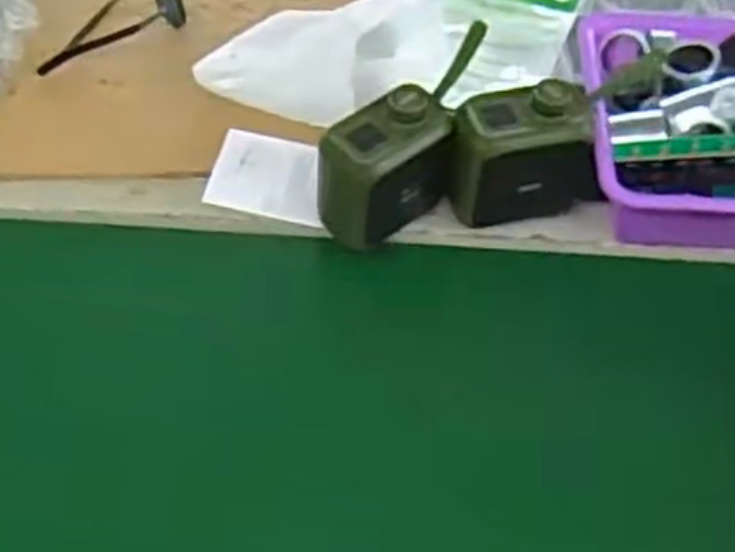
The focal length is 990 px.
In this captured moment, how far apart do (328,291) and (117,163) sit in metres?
0.199

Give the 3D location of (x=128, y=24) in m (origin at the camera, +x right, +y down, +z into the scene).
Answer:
(-0.204, -0.210, 0.843)

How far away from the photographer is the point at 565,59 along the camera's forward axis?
0.806 metres

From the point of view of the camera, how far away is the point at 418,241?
0.717 meters

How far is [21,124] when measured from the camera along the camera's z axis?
0.782 meters

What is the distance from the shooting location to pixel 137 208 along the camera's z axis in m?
0.723

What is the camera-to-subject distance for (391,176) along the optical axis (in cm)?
65.2

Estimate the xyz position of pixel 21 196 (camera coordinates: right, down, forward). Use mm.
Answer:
(-262, -59, 737)

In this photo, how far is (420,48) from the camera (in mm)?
792

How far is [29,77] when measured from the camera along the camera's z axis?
802 mm

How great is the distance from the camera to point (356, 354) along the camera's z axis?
751mm

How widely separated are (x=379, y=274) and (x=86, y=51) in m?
0.318

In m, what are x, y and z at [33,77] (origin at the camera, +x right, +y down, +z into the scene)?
(-0.273, -0.159, 0.803)

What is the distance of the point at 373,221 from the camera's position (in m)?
0.672
